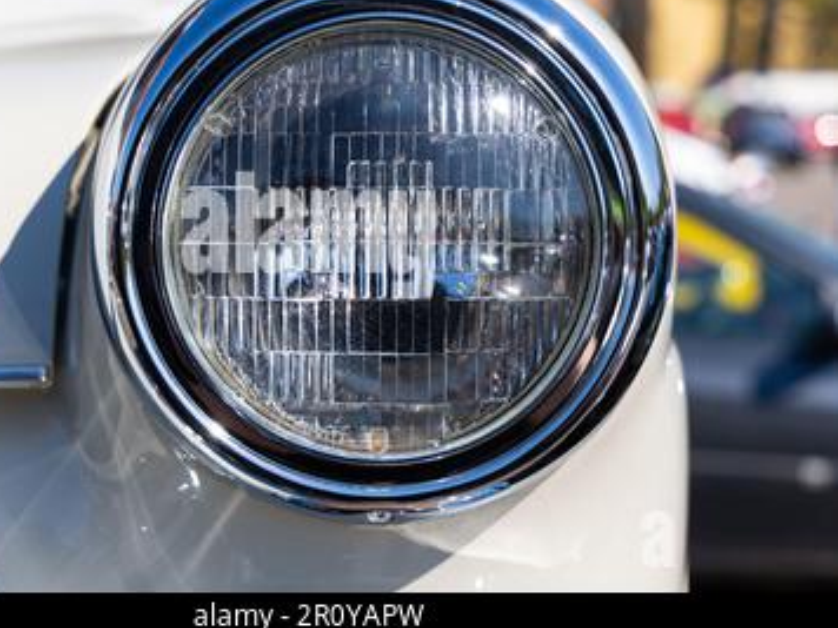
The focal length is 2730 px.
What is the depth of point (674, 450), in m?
1.148
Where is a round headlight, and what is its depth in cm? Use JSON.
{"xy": [384, 224], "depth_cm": 107.3}
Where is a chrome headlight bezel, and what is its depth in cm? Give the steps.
Pixel: (439, 8)
Endpoints: (161, 45), (627, 384)
Size in pixels = √((627 - 161)² + (384 - 45)²) = 576 px
Physical size ≈ 22.7 cm
Depth = focal length × physical size / size in pixels = 2730 × 22.7 / 576 = 107.6 cm
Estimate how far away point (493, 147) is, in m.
1.079
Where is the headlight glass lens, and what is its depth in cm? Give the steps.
Pixel: (377, 241)
Endpoints: (283, 438), (471, 43)
Size in pixels = √((471 - 283)² + (438 - 43)²) = 437 px
Physical size ≈ 17.3 cm
Depth = focal length × physical size / size in pixels = 2730 × 17.3 / 437 = 108.1 cm
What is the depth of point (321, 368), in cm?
108.1
